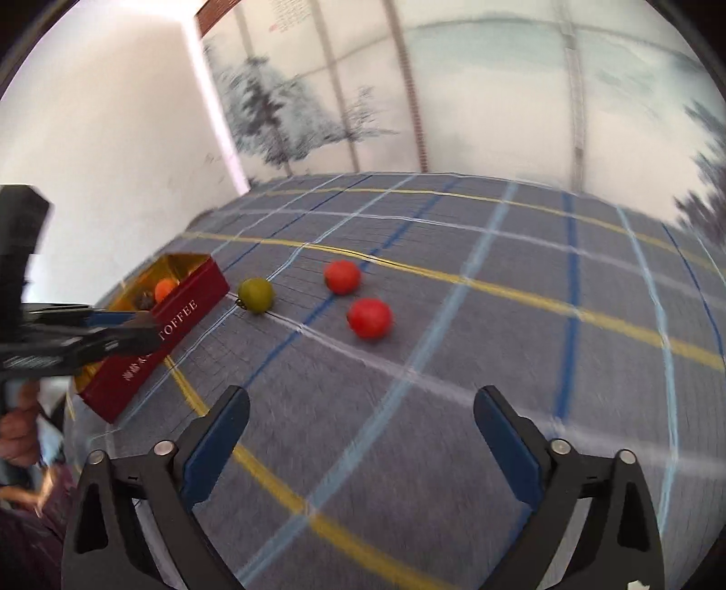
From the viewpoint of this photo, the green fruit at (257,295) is twenty-six centimetres away.
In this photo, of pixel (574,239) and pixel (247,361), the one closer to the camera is pixel (247,361).
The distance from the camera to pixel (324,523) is twelve centimetres.
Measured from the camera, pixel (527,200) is thirty-five centimetres away.
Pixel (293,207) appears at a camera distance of fifty-one centimetres.
